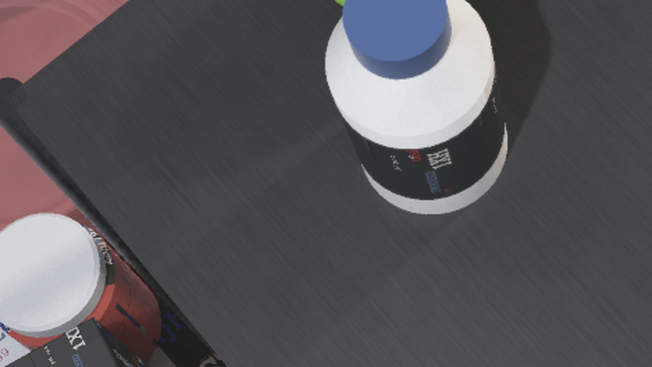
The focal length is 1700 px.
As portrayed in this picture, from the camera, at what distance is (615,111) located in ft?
1.868

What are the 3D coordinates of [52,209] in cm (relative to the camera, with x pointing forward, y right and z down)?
(96.5, -15.4, 1.4)

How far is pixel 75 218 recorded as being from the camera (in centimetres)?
95.3

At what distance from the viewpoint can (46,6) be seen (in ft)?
3.320

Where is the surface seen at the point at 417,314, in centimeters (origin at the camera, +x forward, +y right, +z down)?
(55.7, 3.0, 4.3)

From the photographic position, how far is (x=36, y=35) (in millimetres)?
1007

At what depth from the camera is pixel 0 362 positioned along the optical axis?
94.6 cm

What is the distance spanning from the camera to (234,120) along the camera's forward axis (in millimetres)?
592

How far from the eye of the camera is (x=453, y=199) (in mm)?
557

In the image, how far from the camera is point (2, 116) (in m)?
0.607
